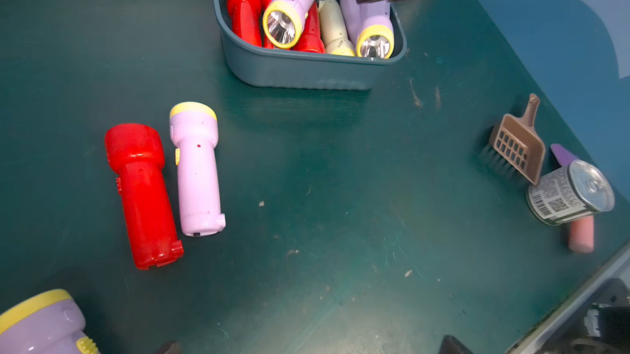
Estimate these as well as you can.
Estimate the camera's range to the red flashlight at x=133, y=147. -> Around 22.0 cm.
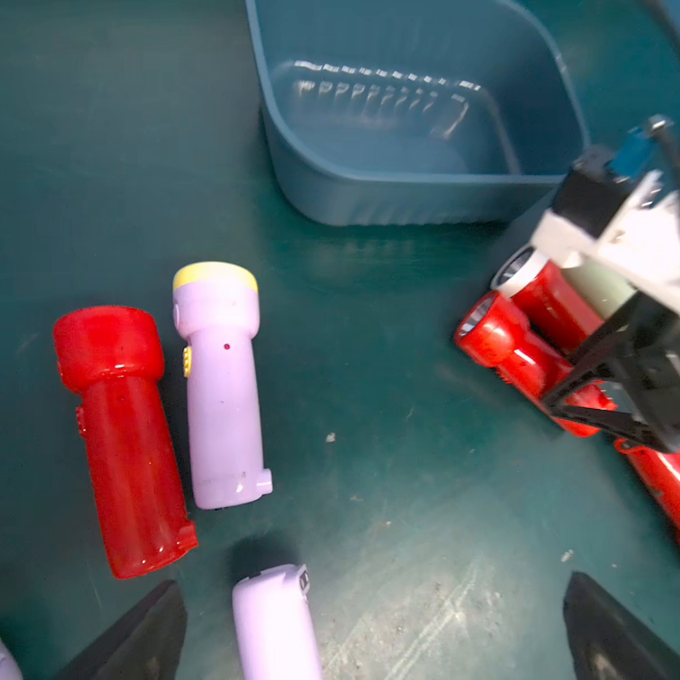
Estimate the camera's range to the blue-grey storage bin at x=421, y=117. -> Around 32.5 cm.
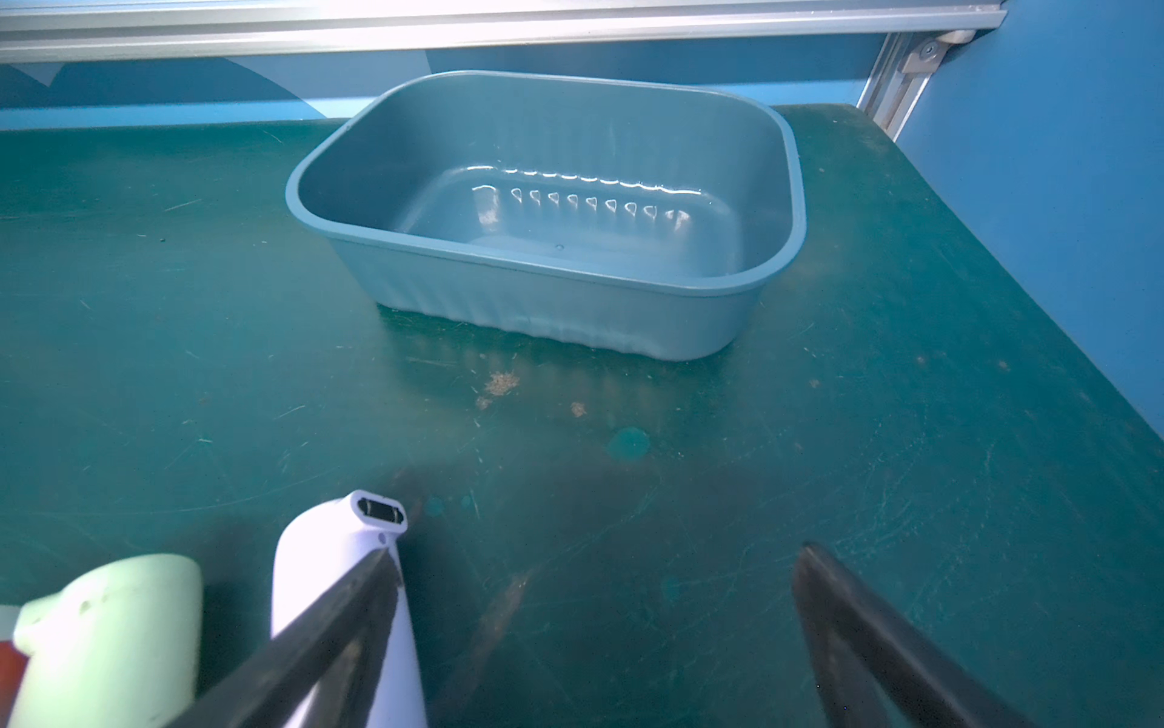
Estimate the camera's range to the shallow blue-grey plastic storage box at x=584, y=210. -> Around 29.5 cm.
